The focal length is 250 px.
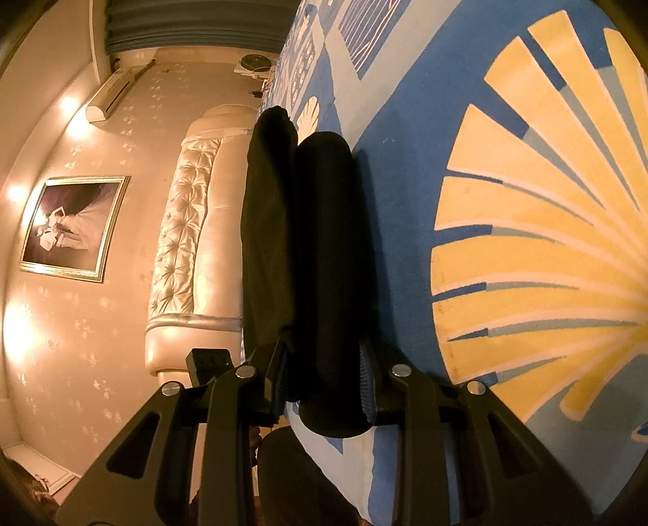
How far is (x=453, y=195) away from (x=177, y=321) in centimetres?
126.7

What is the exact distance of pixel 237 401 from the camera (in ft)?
0.198

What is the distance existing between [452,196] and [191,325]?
1.228 meters

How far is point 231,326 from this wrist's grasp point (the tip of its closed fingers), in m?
1.084

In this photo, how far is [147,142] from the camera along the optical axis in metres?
1.559

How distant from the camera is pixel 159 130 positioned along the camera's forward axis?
63.81 inches

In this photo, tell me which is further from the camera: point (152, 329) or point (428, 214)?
point (152, 329)

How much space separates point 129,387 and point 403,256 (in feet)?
5.765

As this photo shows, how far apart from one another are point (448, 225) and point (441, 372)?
52 millimetres

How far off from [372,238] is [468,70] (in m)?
0.092

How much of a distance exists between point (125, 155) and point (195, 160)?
34.23 inches

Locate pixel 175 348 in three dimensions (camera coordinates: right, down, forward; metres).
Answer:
(-0.717, 0.426, 1.006)

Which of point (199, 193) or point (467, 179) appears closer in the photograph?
point (467, 179)

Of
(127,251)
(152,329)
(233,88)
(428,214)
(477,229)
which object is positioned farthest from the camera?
(233,88)

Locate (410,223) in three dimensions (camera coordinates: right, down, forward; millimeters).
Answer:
(35, -15, 97)

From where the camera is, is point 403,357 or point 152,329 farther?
point 152,329

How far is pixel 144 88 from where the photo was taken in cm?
171.7

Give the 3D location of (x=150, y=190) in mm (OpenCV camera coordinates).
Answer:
(-1275, -519, 1468)

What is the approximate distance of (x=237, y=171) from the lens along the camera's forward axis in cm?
136.1

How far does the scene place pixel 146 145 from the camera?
61.07 inches

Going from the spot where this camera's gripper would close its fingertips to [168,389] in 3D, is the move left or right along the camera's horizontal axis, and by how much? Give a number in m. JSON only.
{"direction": "left", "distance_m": 0.050}

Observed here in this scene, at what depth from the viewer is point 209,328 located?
1.058 meters

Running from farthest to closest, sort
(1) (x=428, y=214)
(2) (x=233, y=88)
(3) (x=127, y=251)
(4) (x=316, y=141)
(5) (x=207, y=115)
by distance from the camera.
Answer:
(2) (x=233, y=88), (5) (x=207, y=115), (3) (x=127, y=251), (4) (x=316, y=141), (1) (x=428, y=214)

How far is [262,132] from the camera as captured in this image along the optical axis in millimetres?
124

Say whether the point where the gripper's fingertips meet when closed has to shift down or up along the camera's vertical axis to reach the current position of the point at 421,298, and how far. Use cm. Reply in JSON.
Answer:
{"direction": "up", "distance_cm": 2.2}

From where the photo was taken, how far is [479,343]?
2.51 inches

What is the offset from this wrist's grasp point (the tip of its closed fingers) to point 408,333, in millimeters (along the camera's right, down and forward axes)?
(34, -7, -33)
